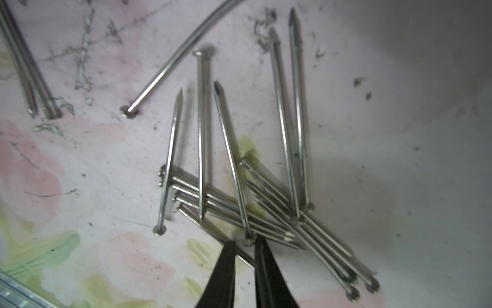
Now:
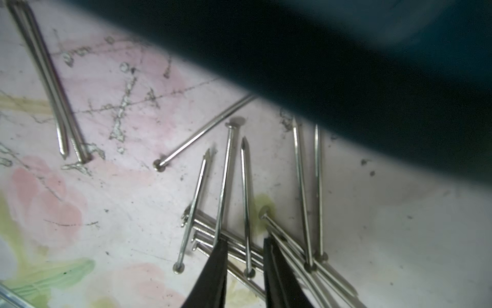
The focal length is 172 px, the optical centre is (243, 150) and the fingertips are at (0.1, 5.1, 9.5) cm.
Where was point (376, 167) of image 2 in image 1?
[372, 88]
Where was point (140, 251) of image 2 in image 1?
[122, 219]
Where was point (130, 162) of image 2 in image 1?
[100, 114]
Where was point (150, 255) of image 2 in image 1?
[132, 222]
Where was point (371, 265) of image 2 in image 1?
[372, 214]
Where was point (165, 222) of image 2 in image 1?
[143, 182]
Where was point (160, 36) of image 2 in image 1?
out of view
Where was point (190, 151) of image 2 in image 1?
[160, 93]
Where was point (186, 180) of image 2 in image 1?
[160, 129]
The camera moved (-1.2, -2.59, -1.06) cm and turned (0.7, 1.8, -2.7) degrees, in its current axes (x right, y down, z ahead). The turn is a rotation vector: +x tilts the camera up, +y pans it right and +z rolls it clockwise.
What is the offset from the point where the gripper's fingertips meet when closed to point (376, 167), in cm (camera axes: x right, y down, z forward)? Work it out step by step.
In image 1: (372, 88)
Lens distortion: small
Corrected for the turn = (372, 88) rotated by (-0.7, -1.8, 2.7) degrees = (366, 98)
Parallax in y = 98 - 167 = -69 px
Pixels from centre = 98 - 150 = -52 px
Depth = (focal length * move down - pixels from centre * move ahead) / parallax = (172 * (-2.59) - (-52) * (-1.06)) / (-69) = (-445.48 - 55.12) / (-69) = -500.6 / (-69) = 7.3 cm
Right of the camera = (x - centre x) * depth / focal length = (376 - 243) * 7.3 / 172 = 5.6 cm
Down from the camera = (y - centre y) * depth / focal length = (167 - 150) * 7.3 / 172 = 0.7 cm
From the fingertips = (right, down, depth) - fingertips = (5.6, 0.7, 7.3) - (0.1, 5.1, 9.5) = (5.5, -4.4, -2.2) cm
Between the fingers? no
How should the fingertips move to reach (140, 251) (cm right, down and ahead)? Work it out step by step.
In image 1: (122, 219)
Lens distortion: small
Corrected for the turn = (122, 219) rotated by (-0.7, -1.8, 2.7) degrees = (110, 217)
Parallax in y = 217 - 251 = -34 px
Pixels from centre = 217 - 150 = 67 px
Depth = (focal length * move down - pixels from centre * move ahead) / parallax = (172 * (-2.59) - 67 * (-1.06)) / (-34) = (-445.48 - (-71.02)) / (-34) = -374.46 / (-34) = 11.0 cm
Right of the camera ~ -6.6 cm
Down from the camera ~ 6.0 cm
From the fingertips = (right, down, depth) - fingertips = (-6.6, 6.0, 11.0) - (0.1, 5.1, 9.5) = (-6.7, 0.9, 1.5) cm
Between the fingers? no
